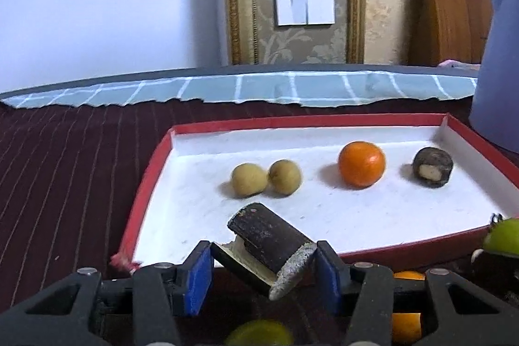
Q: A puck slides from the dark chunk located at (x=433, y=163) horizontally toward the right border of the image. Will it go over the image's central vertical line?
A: no
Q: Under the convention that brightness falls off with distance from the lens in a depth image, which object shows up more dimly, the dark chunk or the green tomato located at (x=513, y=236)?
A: the dark chunk
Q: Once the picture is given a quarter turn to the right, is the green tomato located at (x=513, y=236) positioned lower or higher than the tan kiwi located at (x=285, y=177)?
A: lower
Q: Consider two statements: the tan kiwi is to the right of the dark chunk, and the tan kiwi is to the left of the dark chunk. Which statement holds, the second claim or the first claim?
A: the second claim
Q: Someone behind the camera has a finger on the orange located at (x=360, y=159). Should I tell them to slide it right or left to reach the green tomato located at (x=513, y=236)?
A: right
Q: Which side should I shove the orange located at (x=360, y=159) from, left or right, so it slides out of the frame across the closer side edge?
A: left
